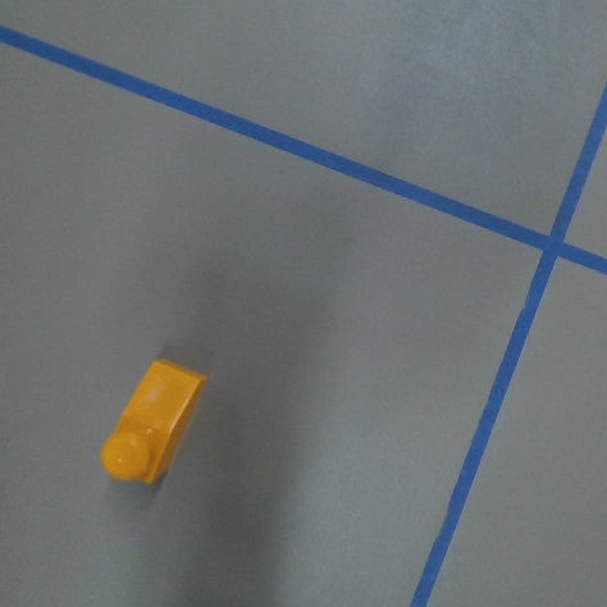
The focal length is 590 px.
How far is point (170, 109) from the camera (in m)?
0.389
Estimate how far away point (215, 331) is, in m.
0.385
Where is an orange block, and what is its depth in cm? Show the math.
Pixel: (153, 420)
Edges: (126, 479), (177, 366)
Span in pixels = √((177 − 126)² + (479 − 366)²) = 124 px
Real span ≈ 7.1 cm
Depth = focal length × real span ÷ span in pixels = 590 × 7.1 ÷ 124 = 33.8 cm
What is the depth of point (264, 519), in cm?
38.2
